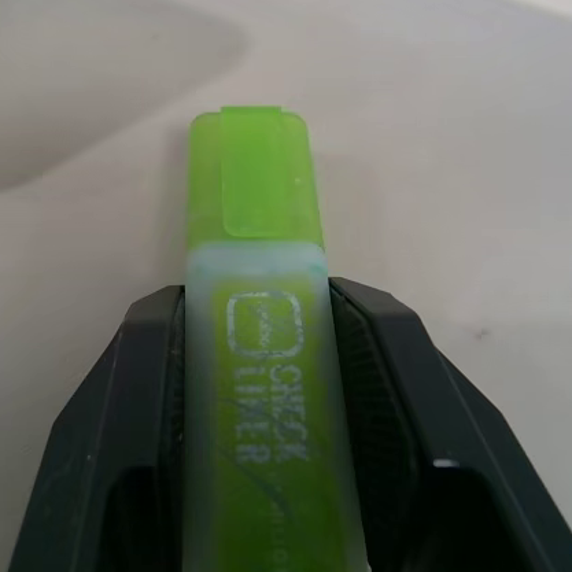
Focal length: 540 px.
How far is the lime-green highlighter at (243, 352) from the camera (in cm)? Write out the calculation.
Physical size ≈ 2.2 cm
Opposite edges: (187, 352), (336, 352)
Size in pixels = 336 - 187 = 149 px
Distance from the camera = focal length · physical size / size in pixels = 540 · 2.2 / 149 = 8.0 cm
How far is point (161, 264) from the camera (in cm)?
10.9
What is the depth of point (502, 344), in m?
0.105
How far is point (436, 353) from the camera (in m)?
0.067
